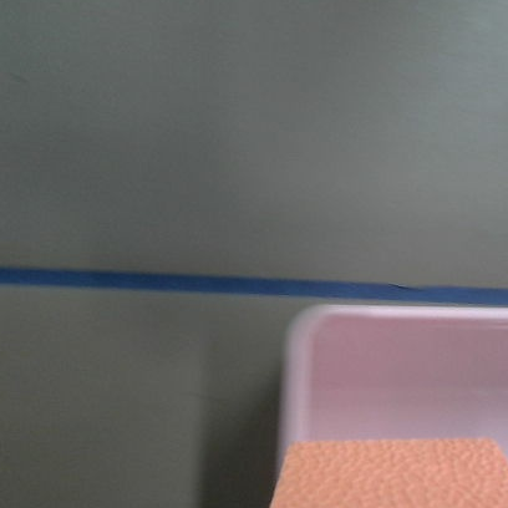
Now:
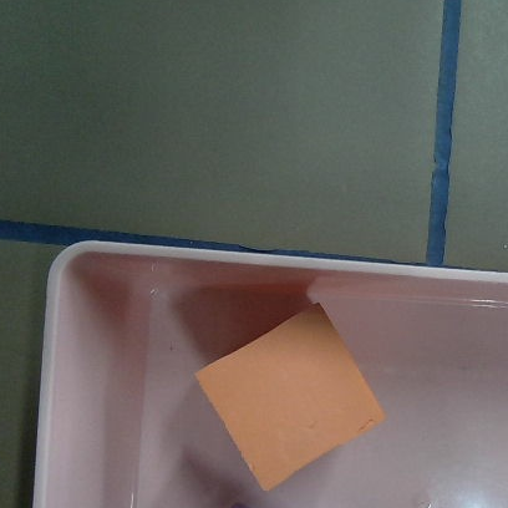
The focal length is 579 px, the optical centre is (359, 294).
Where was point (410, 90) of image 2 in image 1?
out of view
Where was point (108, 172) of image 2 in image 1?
[272, 222]
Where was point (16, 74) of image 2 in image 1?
[181, 133]
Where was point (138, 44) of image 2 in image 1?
[292, 99]
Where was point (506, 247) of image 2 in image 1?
out of view
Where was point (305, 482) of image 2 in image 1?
hidden
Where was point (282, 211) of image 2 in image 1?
[431, 250]
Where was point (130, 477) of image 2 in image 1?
out of view
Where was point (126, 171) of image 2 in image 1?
[287, 220]
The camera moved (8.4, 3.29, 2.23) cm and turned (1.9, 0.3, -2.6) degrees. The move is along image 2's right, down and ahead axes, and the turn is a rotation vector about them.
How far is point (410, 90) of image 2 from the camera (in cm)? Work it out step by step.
Match in image 1: out of view, so can't triangulate
Estimated depth ≈ 33.0 cm
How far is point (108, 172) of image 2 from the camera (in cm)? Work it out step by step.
Match in image 1: (272, 222)
Lens distortion: small
With the camera's turn undone = (272, 222) rotated by (-1.9, -0.3, 2.6) degrees = (272, 237)
Parallax in x = 272 - 108 = 164 px
Pixels from centre = 272 - 359 = -87 px
Depth = (focal length · move right - pixels from centre · move ahead) / parallax = (579 · 8.4 - (-87) · 2.23) / 164 = (4863.6 - (-194.01)) / 164 = 5057.61 / 164 = 30.8 cm
